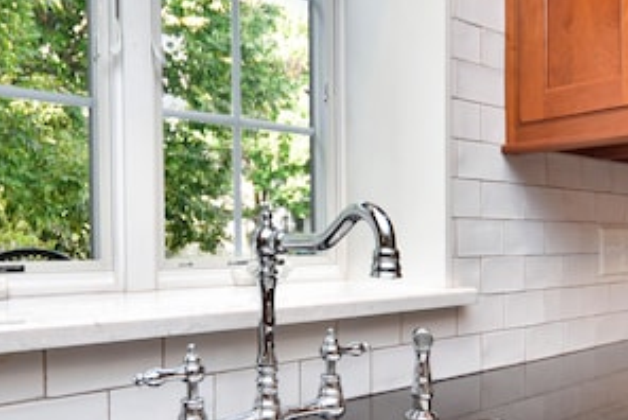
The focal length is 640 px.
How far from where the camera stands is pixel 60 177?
1103 millimetres

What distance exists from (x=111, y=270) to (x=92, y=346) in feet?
0.99

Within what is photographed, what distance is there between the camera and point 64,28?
1139 mm

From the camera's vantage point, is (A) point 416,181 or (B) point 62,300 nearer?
(B) point 62,300

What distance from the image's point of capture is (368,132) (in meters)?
1.46

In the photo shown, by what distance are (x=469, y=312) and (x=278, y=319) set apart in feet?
1.77

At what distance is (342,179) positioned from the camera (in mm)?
1490

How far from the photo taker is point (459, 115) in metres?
1.35

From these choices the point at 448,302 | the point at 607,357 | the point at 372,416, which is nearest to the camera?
the point at 372,416

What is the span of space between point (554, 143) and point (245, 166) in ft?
2.09

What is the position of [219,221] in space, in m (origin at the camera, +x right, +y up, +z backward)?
(-0.19, -0.03, -1.29)

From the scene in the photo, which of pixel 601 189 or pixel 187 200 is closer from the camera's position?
pixel 187 200

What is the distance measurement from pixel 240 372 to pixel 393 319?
353 millimetres

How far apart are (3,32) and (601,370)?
135cm

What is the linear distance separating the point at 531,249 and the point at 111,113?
963 millimetres

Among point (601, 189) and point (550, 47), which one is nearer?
point (550, 47)

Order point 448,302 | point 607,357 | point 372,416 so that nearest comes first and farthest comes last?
point 372,416 < point 448,302 < point 607,357

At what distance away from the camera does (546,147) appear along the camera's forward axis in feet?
4.52

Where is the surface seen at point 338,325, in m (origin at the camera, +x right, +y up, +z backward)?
(0.04, -0.21, -1.14)

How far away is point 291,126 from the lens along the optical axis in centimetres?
143

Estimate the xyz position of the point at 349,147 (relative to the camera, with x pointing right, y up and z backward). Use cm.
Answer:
(8, 14, -150)

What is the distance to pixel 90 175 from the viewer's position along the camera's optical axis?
1138 millimetres

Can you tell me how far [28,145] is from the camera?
42.4 inches
